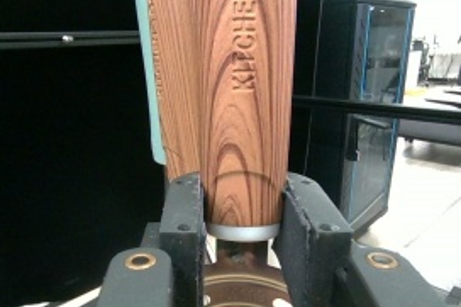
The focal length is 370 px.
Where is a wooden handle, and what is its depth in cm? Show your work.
Pixel: (246, 16)
Opposite edges: (200, 115), (288, 115)
Size in the image = 288 - 200 = 88 px
Actual size ~ 2.2 cm
Depth = focal length * actual size / size in the image = 370 * 2.2 / 88 = 9.3 cm
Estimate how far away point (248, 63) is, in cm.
8.8
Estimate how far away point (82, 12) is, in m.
1.05
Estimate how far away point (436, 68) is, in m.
4.36
